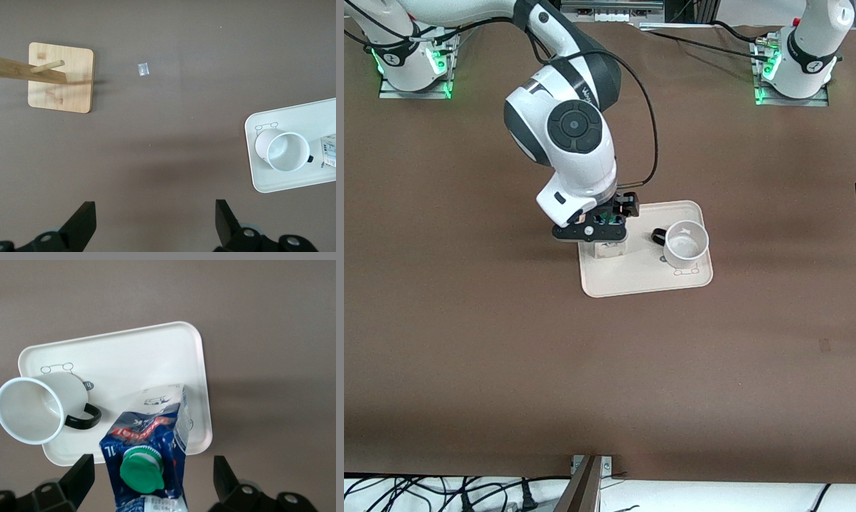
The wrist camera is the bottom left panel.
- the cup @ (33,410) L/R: left
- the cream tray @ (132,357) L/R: left
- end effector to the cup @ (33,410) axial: 166 millimeters
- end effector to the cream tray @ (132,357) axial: 180 millimeters
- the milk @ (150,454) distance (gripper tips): 18 millimeters
